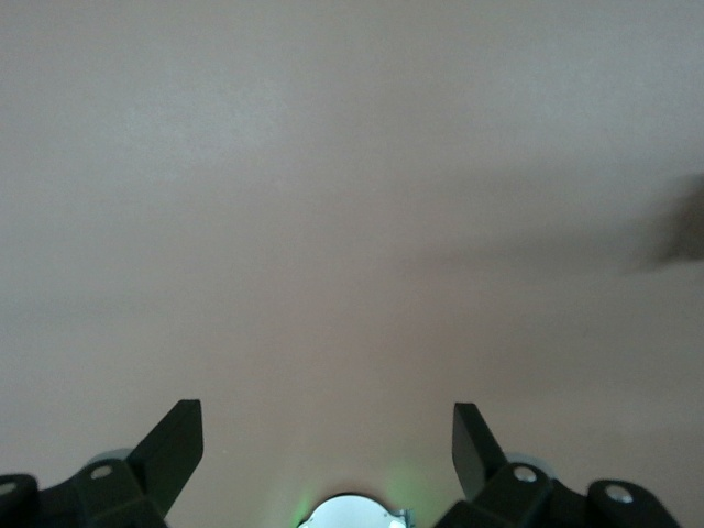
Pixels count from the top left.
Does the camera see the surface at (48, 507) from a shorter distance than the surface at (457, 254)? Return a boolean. True
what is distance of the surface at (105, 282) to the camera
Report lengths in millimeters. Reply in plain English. 610 mm from the camera.
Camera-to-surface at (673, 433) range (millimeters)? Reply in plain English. It's 641 mm away.
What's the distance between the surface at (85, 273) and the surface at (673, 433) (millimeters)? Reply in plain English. Roughly 904 mm.
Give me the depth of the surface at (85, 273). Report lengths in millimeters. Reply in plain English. 607 mm, roughly.
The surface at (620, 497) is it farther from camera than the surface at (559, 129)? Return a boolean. False
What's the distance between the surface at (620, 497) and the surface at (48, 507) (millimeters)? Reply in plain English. It comes to 132 mm.
